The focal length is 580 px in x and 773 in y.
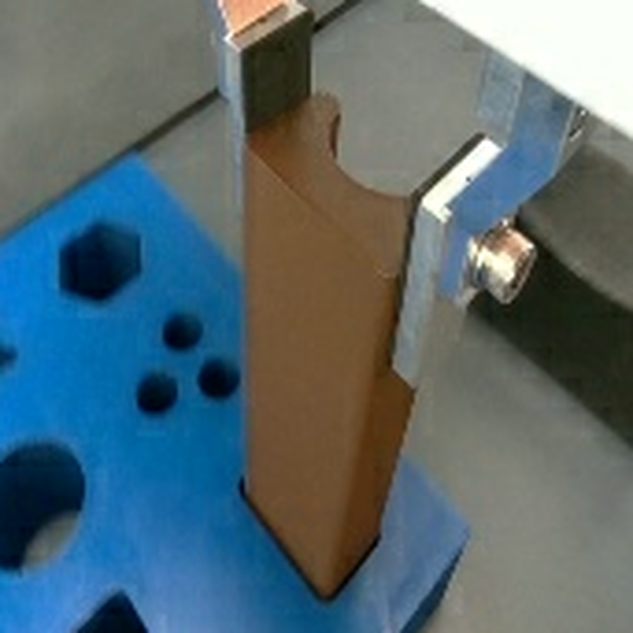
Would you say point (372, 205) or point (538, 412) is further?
point (538, 412)

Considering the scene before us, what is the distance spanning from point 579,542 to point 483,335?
0.099 m

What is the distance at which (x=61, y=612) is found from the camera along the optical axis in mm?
195

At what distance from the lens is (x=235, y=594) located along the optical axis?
203 mm

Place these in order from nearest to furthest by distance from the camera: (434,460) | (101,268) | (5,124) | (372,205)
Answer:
(372,205), (434,460), (101,268), (5,124)

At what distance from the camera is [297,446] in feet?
0.574

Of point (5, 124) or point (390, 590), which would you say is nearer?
point (390, 590)

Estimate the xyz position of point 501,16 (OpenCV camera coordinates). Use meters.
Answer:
(0.024, -0.030, 0.080)

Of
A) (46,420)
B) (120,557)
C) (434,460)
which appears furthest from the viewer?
(434,460)

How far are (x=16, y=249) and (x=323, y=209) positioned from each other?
20.8 centimetres

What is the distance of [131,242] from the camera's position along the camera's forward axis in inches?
11.58

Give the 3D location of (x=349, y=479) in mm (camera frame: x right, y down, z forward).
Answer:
(9, 35, 162)

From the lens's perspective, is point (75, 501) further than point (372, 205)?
Yes

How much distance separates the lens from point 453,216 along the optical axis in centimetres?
10.5

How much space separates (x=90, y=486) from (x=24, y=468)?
0.039 meters

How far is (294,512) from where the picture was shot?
7.67 inches

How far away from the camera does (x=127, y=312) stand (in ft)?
0.862

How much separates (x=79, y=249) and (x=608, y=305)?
257 mm

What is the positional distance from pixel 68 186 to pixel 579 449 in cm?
32.1

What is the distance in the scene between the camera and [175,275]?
275 mm

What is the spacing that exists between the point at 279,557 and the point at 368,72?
322 mm

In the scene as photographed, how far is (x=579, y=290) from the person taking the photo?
0.922ft

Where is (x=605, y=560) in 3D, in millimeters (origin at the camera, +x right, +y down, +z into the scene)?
(135, 86, 265)
